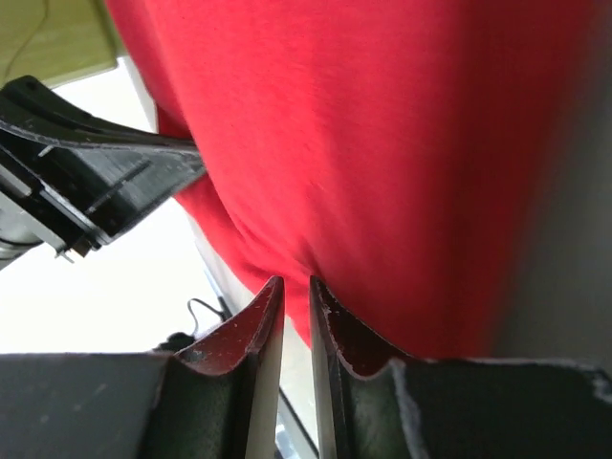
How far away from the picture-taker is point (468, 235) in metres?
0.09

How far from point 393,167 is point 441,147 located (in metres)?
0.01

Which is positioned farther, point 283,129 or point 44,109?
point 44,109

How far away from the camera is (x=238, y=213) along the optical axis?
0.18 meters

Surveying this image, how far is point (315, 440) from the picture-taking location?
405 mm

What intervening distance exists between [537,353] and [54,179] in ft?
0.80

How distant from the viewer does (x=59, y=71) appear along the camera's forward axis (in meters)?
0.36

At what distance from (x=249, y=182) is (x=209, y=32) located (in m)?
0.06

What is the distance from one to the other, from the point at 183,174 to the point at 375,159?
0.531 ft

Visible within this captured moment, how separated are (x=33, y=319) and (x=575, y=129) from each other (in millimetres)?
973

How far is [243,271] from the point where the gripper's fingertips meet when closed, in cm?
6.9

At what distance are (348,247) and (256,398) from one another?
6.4 centimetres

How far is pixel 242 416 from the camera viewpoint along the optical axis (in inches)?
2.07

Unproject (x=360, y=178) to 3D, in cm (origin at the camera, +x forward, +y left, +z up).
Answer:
(10.1, -1.5, 1.5)

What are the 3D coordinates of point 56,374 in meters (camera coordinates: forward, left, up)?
(0.033, 0.022, -0.012)

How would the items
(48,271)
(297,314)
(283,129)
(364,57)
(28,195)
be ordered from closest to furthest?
1. (364,57)
2. (283,129)
3. (297,314)
4. (28,195)
5. (48,271)

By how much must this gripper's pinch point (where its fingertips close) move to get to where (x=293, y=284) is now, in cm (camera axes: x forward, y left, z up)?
(2.4, 0.2, -0.4)

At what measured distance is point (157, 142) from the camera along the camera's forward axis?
22.0 cm

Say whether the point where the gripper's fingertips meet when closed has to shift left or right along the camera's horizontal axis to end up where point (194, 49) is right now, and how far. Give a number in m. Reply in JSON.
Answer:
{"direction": "left", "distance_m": 0.038}

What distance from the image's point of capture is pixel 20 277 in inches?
28.95

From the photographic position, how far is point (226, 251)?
0.22 metres

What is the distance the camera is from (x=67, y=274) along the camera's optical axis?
77.7 centimetres

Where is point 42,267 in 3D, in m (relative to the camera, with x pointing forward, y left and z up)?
(0.746, 0.531, -0.070)

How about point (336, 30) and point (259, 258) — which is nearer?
point (336, 30)

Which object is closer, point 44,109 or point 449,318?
point 449,318

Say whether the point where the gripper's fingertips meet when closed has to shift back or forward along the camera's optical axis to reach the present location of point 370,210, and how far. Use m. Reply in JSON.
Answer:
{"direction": "back", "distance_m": 0.046}

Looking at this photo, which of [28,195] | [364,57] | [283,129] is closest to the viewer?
[364,57]
